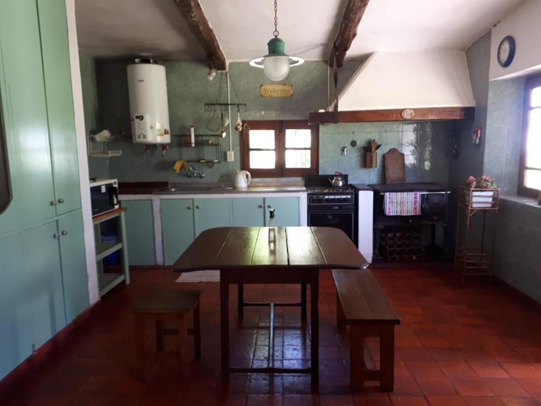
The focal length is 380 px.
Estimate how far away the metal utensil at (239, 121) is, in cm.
464.8
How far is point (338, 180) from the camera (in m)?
4.70
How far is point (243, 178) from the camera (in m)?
4.65
